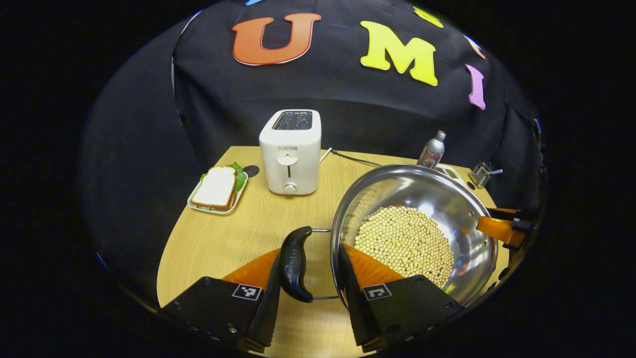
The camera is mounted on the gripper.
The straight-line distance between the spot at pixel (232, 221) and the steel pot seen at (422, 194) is 361mm.
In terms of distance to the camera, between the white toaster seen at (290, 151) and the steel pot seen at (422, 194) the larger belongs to the white toaster.
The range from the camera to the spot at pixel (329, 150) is 501mm.
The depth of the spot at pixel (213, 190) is 301mm.
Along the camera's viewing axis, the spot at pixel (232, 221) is 290mm out.
